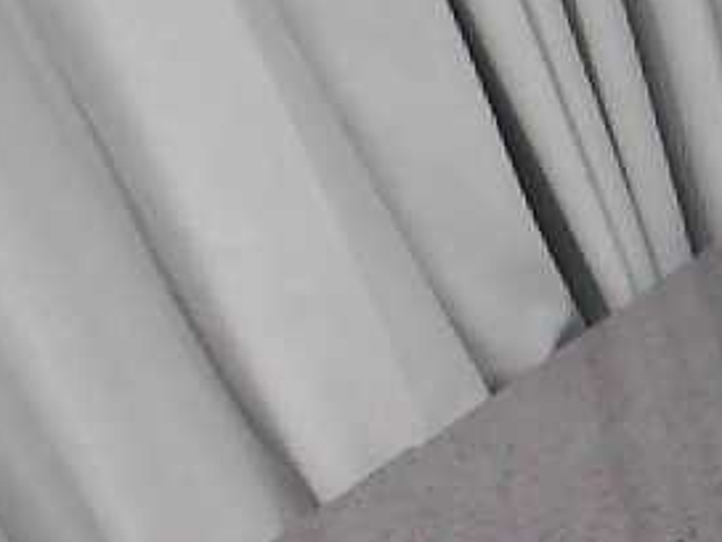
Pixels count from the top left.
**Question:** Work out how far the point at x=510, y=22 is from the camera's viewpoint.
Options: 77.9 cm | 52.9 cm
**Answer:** 77.9 cm

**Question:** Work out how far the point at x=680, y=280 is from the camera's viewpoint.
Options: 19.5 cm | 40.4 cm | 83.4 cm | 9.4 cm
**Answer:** 83.4 cm

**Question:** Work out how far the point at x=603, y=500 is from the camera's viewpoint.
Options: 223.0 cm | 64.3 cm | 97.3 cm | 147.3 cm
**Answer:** 64.3 cm

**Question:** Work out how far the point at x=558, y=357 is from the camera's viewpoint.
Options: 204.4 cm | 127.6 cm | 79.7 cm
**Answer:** 79.7 cm

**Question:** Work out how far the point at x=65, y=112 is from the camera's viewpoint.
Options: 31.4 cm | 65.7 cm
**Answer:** 65.7 cm

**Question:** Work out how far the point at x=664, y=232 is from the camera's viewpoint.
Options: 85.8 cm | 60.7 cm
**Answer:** 85.8 cm

